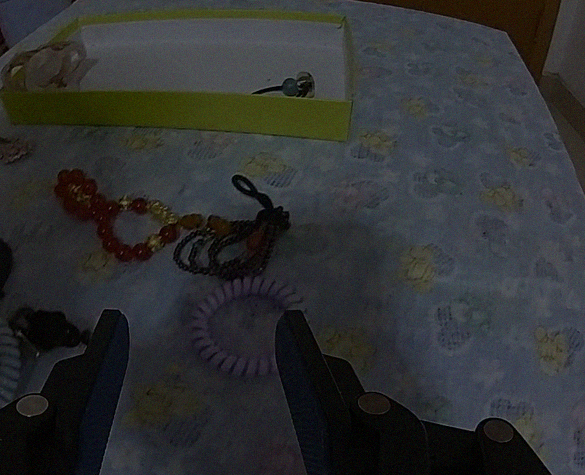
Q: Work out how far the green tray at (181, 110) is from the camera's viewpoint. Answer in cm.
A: 27.8 cm.
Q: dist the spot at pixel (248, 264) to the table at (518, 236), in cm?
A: 16.6 cm.
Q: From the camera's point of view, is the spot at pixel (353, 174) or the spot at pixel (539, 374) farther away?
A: The spot at pixel (353, 174).
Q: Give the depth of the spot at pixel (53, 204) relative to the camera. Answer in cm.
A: 24.1 cm.
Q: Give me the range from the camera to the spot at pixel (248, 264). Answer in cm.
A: 21.4 cm.
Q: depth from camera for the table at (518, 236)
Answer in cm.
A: 24.2 cm.
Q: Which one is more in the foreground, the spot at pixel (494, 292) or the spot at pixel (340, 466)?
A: The spot at pixel (340, 466).
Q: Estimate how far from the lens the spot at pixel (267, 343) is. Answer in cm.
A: 19.5 cm.
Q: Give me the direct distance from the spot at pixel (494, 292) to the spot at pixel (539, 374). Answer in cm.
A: 5.2 cm.
